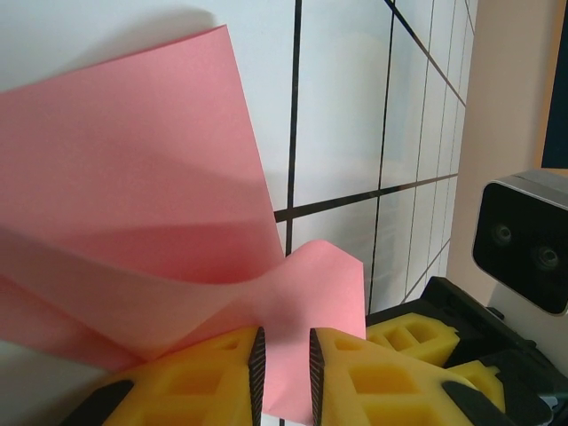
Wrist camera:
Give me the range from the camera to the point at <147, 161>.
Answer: 7.1 centimetres.
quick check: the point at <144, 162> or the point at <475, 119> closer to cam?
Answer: The point at <144, 162>.
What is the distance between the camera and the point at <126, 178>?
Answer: 6.7 centimetres.
